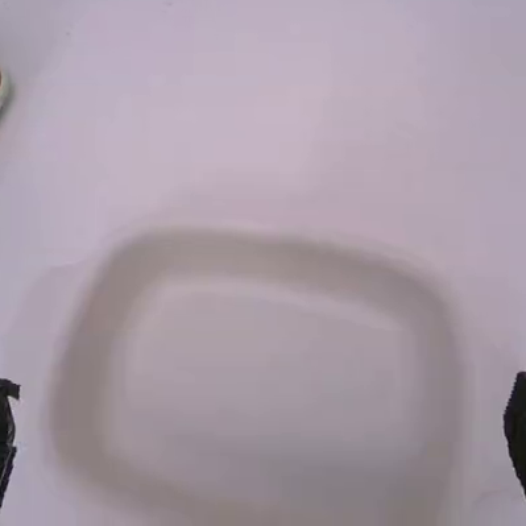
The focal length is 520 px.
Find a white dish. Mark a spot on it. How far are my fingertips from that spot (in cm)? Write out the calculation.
Where the fingertips would meet: at (263, 405), depth ≈ 9.5 cm
White dish: at (259, 356), depth ≈ 27.1 cm
Forward = object depth - fingertip depth = 27.1 - 9.5 = 17.6 cm
Right of the fingertips ≈ -0.1 cm
Down from the fingertips ≈ 3.9 cm
Straight-line distance = √(forward² + right² + down²) = √(17.6² + (-0.1)² + 3.9²) = 18.0 cm
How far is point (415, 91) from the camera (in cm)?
36.2
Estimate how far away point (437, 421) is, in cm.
23.7
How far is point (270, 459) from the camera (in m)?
0.246
